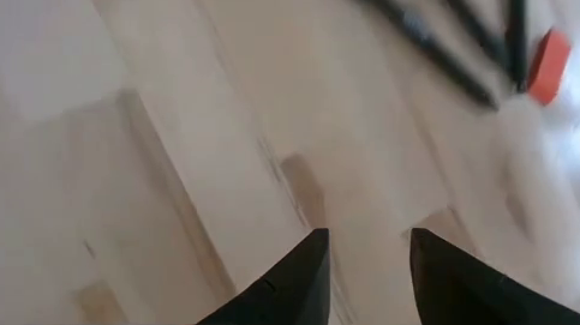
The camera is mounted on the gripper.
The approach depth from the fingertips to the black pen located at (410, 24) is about 13.1 centimetres.
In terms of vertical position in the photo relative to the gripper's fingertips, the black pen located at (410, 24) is further up.
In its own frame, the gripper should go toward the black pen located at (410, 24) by 2.8 centimetres to the right and 5.8 centimetres up.
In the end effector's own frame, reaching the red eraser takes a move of 13.0 centimetres to the right, 4.4 centimetres up and 17.1 centimetres forward.
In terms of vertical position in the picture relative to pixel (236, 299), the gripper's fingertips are further up.
